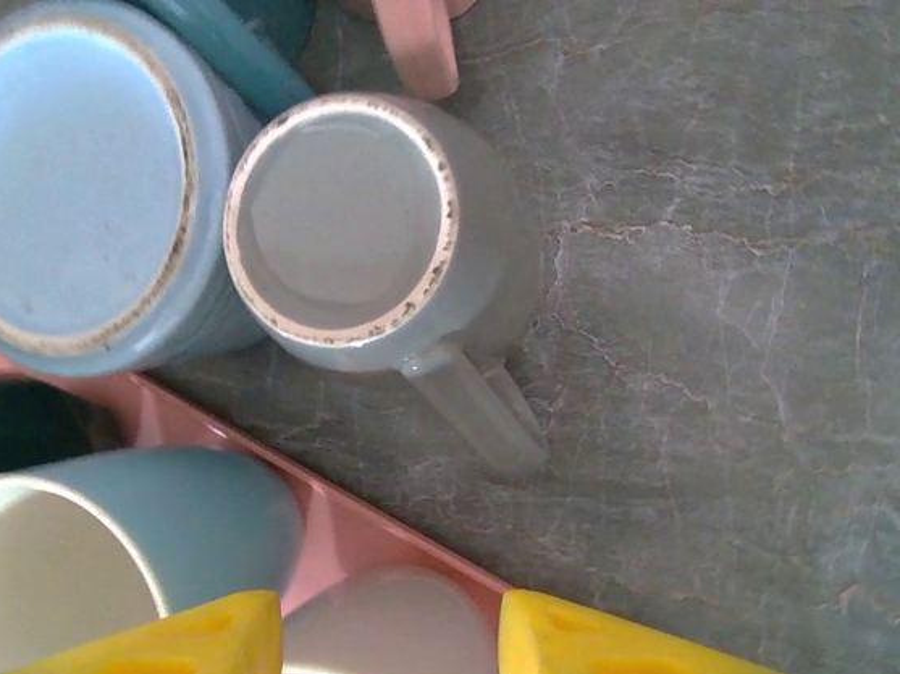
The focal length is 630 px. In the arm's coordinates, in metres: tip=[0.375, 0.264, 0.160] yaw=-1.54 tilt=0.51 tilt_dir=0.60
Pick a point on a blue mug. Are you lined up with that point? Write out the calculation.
Blue mug: at (89, 138)
Where the gripper would land: (502, 470)
Gap right in the picture ~ -0.099 m
Gap up in the picture ~ 0.098 m
Picture right, in the arm's axes = (cos(yaw), sin(yaw)) = (cos(-1.54), sin(-1.54)) = (0.031, -1.000)
Picture up, in the arm's axes = (-sin(yaw), cos(yaw)) = (1.000, 0.031)
Move = gap right * picture right + gap up * picture up = -0.099 * (0.031, -1.000) + 0.098 * (1.000, 0.031) = (0.095, 0.102) m
New position = tip + move = (0.375, 0.264) + (0.095, 0.102) = (0.470, 0.366) m
Distance to move = sqrt(0.095**2 + 0.102**2) = 0.139 m
Lined up (within 0.02 m)? 0.139 >= 0.02, so no
